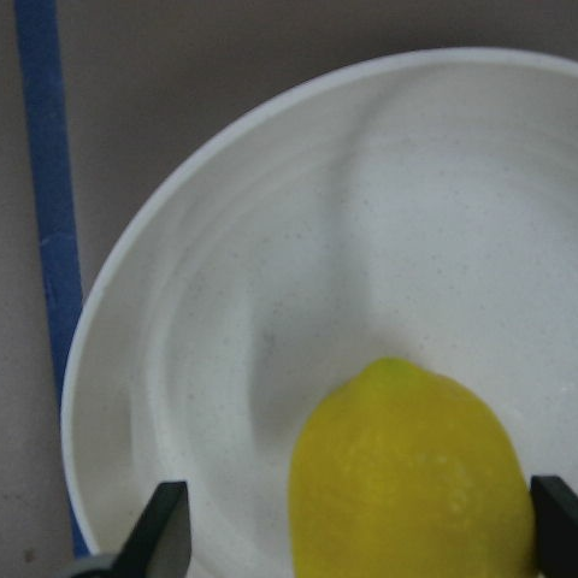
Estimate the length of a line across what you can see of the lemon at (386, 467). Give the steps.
True span ≈ 5.8 cm
Opposite edges: (290, 467), (519, 467)
Apparent span = 519 - 290 = 229 px
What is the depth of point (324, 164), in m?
0.145
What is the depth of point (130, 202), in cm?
15.0
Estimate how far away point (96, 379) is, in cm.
14.1
